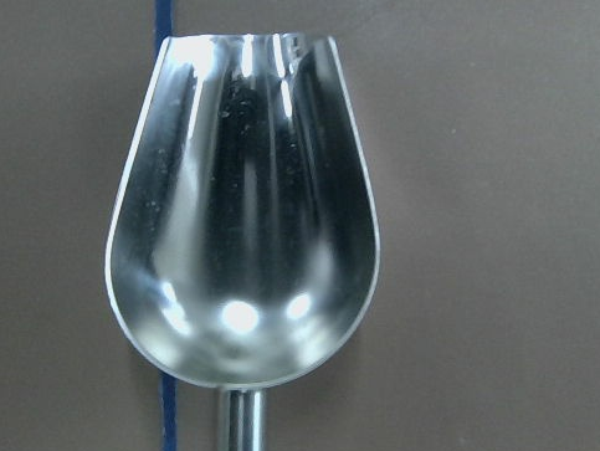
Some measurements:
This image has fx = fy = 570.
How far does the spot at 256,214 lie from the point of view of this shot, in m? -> Roughly 0.239m from the viewpoint.
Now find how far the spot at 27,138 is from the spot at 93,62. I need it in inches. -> Around 1.8in.
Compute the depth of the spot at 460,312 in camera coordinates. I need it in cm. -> The spot at 460,312 sits about 24.0cm away.
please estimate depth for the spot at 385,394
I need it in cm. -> Around 24.0cm.
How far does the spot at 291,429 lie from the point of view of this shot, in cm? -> Around 24.0cm.
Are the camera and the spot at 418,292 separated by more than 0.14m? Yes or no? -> Yes.
